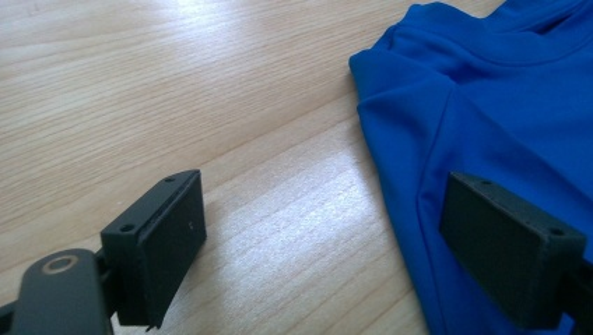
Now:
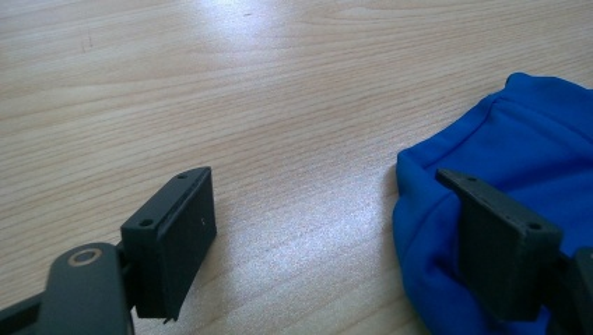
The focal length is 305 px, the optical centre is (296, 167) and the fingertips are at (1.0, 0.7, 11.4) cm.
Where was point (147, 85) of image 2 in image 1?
[97, 40]
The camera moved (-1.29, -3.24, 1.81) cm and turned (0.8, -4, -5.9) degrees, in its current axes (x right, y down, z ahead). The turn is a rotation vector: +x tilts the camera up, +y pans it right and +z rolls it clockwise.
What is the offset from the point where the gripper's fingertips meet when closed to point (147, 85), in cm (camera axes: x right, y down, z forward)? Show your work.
Match in image 1: (97, 40)
Lens distortion: small
With the camera's turn undone = (97, 40) rotated by (-0.8, 4, 5.9) degrees = (140, 32)
Shift in y = 32 - 85 = -53 px
Pixels from centre = 32 - 167 = -135 px
Depth = (focal length * move down - pixels from centre * move ahead) / shift = (305 * (-3.24) - (-135) * 1.81) / (-53) = (-988.2 - (-244.35)) / (-53) = -743.85 / (-53) = 14.0 cm
Right of the camera = (x - centre x) * depth / focal length = (147 - 296) * 14.0 / 305 = -6.8 cm
Down from the camera = (y - centre y) * depth / focal length = (85 - 167) * 14.0 / 305 = -3.8 cm
Offset = (right, down, depth) - fingertips = (-6.8, -3.8, 14.0) - (1.0, 0.7, 11.4) = (-7.8, -4.5, 2.6) cm
Between the fingers? no
